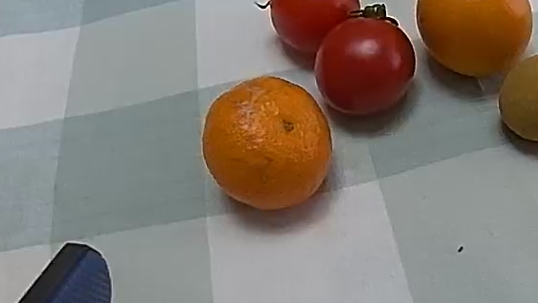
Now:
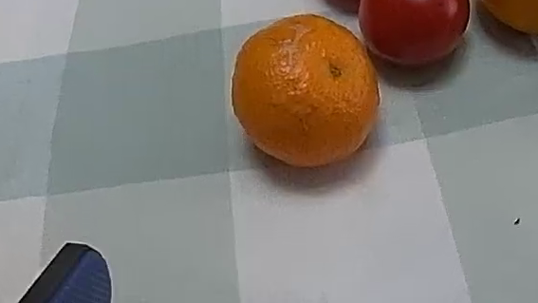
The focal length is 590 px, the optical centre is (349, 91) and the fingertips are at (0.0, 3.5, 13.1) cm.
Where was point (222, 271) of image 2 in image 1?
[201, 302]
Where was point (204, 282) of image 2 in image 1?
out of view
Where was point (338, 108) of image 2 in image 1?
[290, 159]
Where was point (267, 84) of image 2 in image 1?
[229, 141]
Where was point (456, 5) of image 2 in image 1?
[400, 57]
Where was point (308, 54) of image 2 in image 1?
[263, 113]
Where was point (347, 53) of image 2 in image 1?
[298, 110]
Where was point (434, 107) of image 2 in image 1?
[385, 151]
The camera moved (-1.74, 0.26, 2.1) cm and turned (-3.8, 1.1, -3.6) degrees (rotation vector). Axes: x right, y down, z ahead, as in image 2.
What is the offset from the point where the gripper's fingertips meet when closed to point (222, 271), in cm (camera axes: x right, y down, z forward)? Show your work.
Same point in image 1: (201, 302)
Lens distortion: too large to triangulate
Depth by eye ≈ 14.0 cm
Right of the camera ≈ -3.2 cm
Down from the camera ≈ 4.5 cm
Offset = (right, down, depth) - fingertips = (-3.2, 4.5, 14.0) - (0.0, 3.5, 13.1) = (-3.2, 1.0, 0.9) cm
Between the fingers? maybe
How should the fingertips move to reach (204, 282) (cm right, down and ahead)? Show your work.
Same point in image 1: out of view, so can't triangulate
Depth by eye ≈ 13.9 cm
Right of the camera ≈ -3.6 cm
Down from the camera ≈ 4.8 cm
Offset = (right, down, depth) - fingertips = (-3.6, 4.8, 13.9) - (0.0, 3.5, 13.1) = (-3.6, 1.3, 0.8) cm
Between the fingers? maybe
